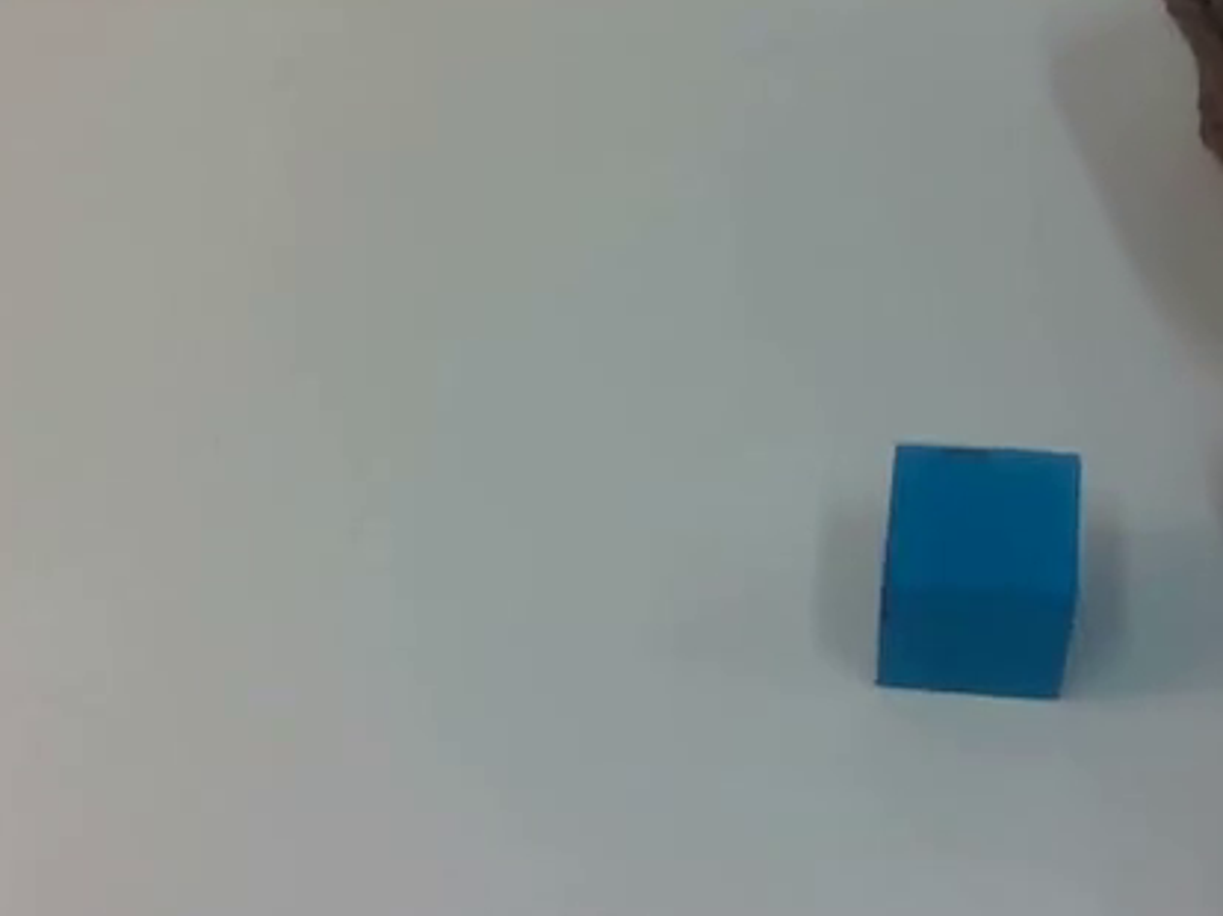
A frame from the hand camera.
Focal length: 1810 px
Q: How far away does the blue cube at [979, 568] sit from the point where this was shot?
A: approx. 18.0 in
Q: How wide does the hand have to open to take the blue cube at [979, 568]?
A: approx. 1.9 in
